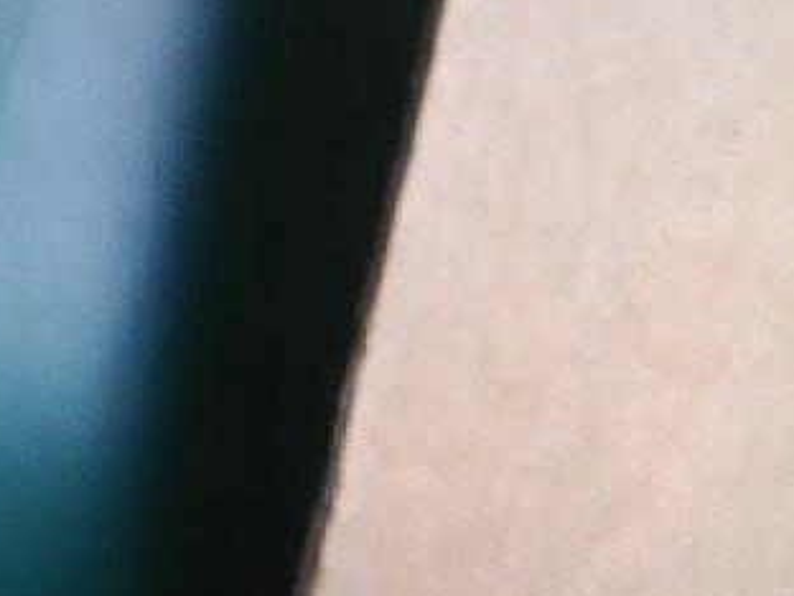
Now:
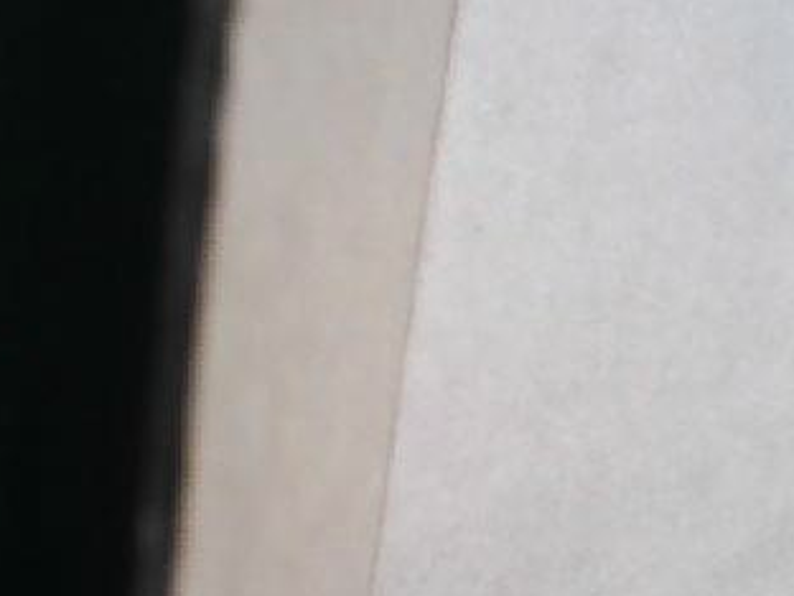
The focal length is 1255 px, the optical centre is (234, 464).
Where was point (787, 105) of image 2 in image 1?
out of view
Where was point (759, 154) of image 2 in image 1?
out of view
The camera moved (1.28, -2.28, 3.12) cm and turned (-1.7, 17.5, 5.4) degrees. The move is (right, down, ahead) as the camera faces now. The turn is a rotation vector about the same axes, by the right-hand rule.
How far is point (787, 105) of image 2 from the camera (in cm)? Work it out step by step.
In image 1: out of view, so can't triangulate
Depth ≈ 18.9 cm
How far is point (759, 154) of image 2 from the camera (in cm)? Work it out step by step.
In image 1: out of view, so can't triangulate
Depth ≈ 18.7 cm
